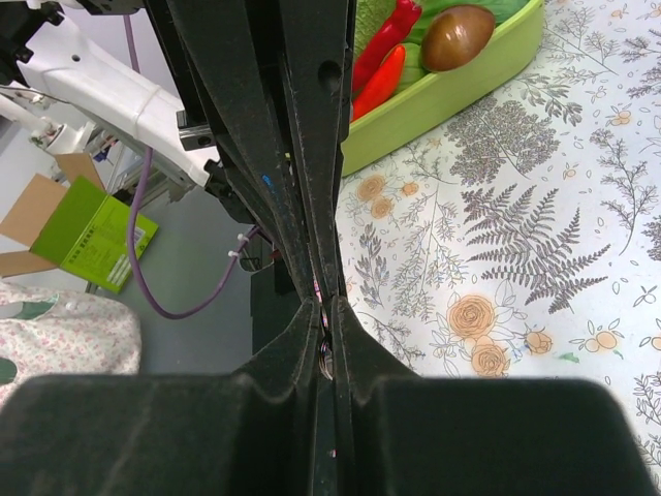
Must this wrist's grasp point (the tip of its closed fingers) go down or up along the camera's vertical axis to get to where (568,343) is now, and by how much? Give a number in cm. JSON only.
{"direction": "down", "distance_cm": 4.8}

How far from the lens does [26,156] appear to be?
1203 millimetres

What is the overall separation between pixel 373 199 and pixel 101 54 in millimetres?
317

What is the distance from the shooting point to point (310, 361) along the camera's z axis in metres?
0.088

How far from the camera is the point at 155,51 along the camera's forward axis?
0.647m

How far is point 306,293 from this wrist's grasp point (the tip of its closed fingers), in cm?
0.9

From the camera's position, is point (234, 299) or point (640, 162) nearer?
point (640, 162)

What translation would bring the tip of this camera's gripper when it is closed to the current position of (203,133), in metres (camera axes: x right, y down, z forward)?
(-0.055, -0.072, 0.030)

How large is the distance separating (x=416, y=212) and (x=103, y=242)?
0.558 meters

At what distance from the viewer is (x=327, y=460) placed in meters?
0.114

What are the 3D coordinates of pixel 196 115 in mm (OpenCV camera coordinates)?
(-58, -60, 175)

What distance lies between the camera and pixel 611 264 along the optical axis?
0.307 m

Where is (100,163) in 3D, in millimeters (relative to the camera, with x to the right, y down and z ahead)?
(-692, -267, 1210)

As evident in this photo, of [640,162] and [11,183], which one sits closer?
[640,162]

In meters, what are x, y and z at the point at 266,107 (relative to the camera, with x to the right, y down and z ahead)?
(-0.020, -0.046, 0.129)

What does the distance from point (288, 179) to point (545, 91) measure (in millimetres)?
403

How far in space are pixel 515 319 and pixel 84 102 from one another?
0.443 meters

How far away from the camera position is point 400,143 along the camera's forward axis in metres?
0.495

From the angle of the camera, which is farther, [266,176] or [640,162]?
[640,162]

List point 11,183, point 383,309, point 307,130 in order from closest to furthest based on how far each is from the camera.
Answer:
point 307,130, point 383,309, point 11,183

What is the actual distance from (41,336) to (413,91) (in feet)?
1.780

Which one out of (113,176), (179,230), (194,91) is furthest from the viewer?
(113,176)

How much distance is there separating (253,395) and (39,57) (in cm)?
45.7

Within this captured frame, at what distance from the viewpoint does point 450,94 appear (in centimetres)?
44.2

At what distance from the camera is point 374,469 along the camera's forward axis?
0.119 feet

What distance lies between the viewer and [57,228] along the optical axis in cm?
63.9

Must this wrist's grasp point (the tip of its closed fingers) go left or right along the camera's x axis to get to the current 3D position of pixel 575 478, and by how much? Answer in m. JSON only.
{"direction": "right", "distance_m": 0.019}
